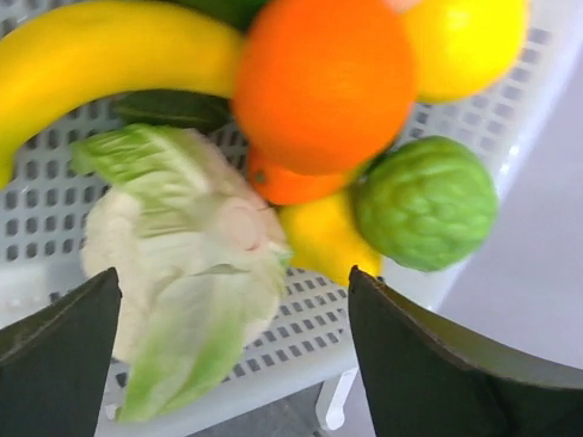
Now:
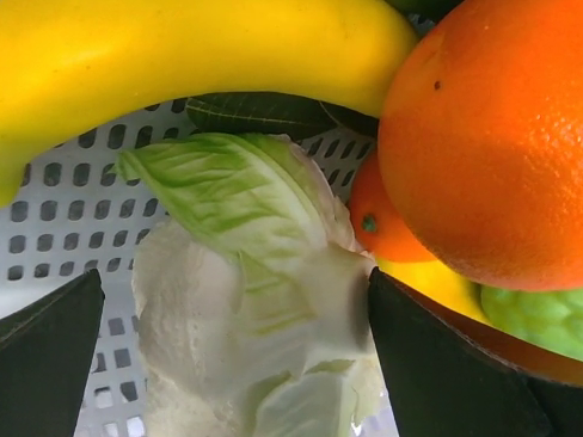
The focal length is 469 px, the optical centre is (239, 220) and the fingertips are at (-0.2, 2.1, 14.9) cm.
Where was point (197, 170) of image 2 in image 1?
[116, 145]
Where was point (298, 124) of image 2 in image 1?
[200, 120]
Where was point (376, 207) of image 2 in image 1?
[262, 165]
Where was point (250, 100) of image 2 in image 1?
[159, 104]
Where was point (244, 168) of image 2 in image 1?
[147, 143]
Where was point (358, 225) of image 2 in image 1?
[253, 181]
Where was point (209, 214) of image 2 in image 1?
[122, 170]
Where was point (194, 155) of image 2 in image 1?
[114, 137]
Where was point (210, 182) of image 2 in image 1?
[124, 151]
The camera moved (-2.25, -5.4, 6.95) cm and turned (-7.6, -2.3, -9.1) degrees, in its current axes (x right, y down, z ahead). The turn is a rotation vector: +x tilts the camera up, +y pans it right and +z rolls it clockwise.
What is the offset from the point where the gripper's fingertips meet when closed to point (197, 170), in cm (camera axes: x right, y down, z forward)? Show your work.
Match in image 1: (116, 145)
Lens distortion: small
Corrected for the turn = (116, 145) rotated by (7.6, 2.3, 9.1) degrees = (151, 63)
Parallax in y = 63 − 170 = -107 px
Pixels from centre = 63 − 220 = -157 px
Depth = (focal length × move down − pixels from centre × move ahead) ÷ parallax = (469 × (-5.4) − (-157) × 6.95) ÷ (-107) = (-2532.6 − (-1091.15)) ÷ (-107) = -1441.45 ÷ (-107) = 13.5 cm
Right of the camera = (x − centre x) × depth ÷ focal length = (197 − 239) × 13.5 ÷ 469 = -1.2 cm
Down from the camera = (y − centre y) × depth ÷ focal length = (170 − 220) × 13.5 ÷ 469 = -1.4 cm
From the fingertips = (right, down, depth) − fingertips = (-1.2, -1.4, 13.5) − (-0.2, 2.1, 14.9) = (-1.0, -3.5, -1.4) cm
Between the fingers? no
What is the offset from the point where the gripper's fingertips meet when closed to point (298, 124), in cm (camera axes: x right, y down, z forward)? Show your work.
Match in image 1: (200, 120)
Lens distortion: small
Corrected for the turn = (200, 120) rotated by (7.6, 2.3, 9.1) degrees = (240, 50)
Parallax in y = 50 − 124 = -74 px
Pixels from centre = 50 − 220 = -170 px
Depth = (focal length × move down − pixels from centre × move ahead) ÷ parallax = (469 × (-5.4) − (-170) × 6.95) ÷ (-74) = (-2532.6 − (-1181.5)) ÷ (-74) = -1351.1 ÷ (-74) = 18.3 cm
Right of the camera = (x − centre x) × depth ÷ focal length = (298 − 239) × 18.3 ÷ 469 = 2.3 cm
Down from the camera = (y − centre y) × depth ÷ focal length = (124 − 220) × 18.3 ÷ 469 = -3.7 cm
From the fingertips = (right, down, depth) − fingertips = (2.3, -3.7, 18.3) − (-0.2, 2.1, 14.9) = (2.5, -5.8, 3.4) cm
Between the fingers? no
